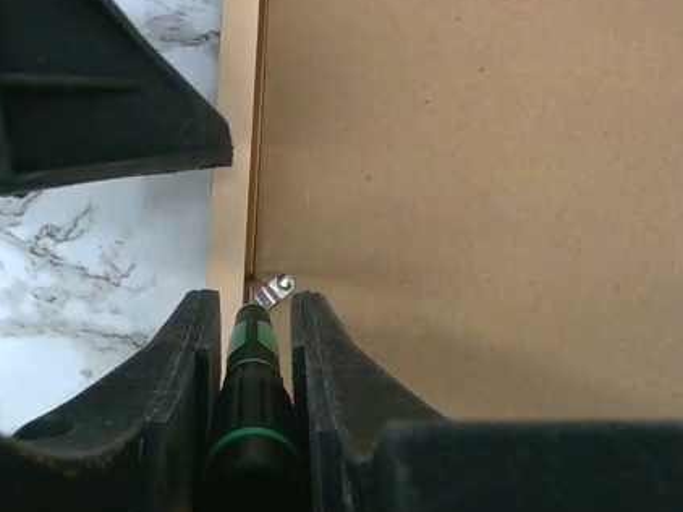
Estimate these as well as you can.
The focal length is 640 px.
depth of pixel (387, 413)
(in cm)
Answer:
8.1 centimeters.
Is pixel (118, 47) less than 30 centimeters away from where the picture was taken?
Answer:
Yep.
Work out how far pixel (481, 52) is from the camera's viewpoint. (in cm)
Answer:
21.4 centimeters.
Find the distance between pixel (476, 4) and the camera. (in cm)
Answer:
21.4 centimeters.
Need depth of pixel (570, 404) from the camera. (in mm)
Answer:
213 millimeters.
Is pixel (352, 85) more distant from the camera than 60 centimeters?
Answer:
Nope.
